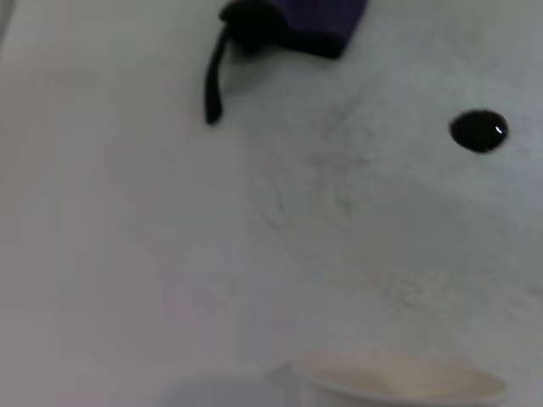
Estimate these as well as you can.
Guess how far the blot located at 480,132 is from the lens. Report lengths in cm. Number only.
27.1
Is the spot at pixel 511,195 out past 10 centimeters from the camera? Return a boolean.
true
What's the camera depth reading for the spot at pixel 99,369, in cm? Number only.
27.0
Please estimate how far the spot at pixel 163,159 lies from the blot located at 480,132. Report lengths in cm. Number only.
17.8
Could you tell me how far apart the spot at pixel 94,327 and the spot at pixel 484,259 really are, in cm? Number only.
20.2
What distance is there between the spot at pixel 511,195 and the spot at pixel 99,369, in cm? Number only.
22.5
